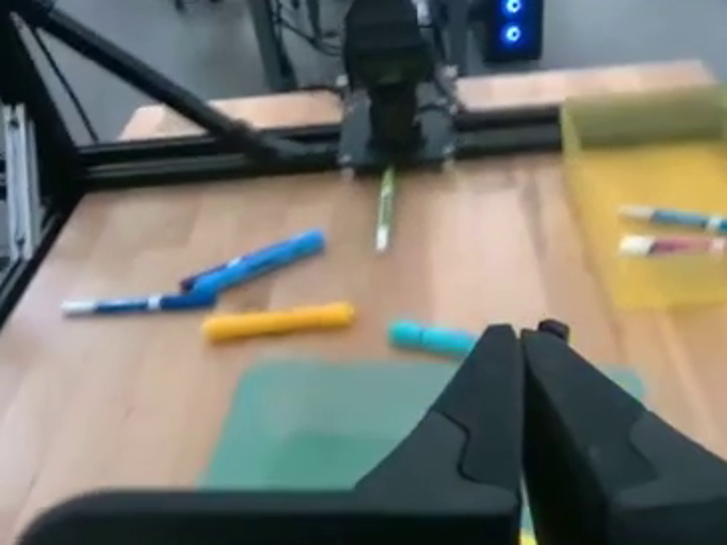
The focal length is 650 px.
[request] is the spot at (684, 378) further away than 100 centimetres from cam
Write 1 for yes and 0 for no.
[reply] 0
[request] Are the camera and the spot at (454, 84) separated by more than 200 centimetres? Write 1 for yes and 0 for no.
[reply] 0
[request] How far is it from the spot at (318, 94) over to the spot at (454, 84)? Say it as you would aloud.
[reply] Eighteen centimetres
[request] Could you check which is nearer to the camera, the spot at (654, 50) or the spot at (14, 2)?
[reply] The spot at (14, 2)
[request] Need the farther of the spot at (380, 182) and the spot at (318, 94) from the camera.
[reply] The spot at (318, 94)
[request] Give me the direct distance from the spot at (14, 2) to the spot at (640, 222). Say it as you would aloud.
[reply] Fifty-nine centimetres
